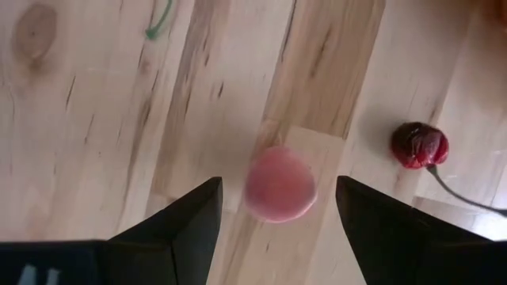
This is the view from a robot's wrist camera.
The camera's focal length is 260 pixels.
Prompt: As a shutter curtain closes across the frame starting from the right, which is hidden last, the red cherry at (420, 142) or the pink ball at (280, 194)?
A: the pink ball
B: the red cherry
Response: A

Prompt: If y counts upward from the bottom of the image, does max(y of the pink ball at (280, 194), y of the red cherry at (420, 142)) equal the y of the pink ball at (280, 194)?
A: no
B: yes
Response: A

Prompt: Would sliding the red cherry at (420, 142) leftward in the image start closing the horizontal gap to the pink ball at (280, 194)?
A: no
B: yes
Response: B

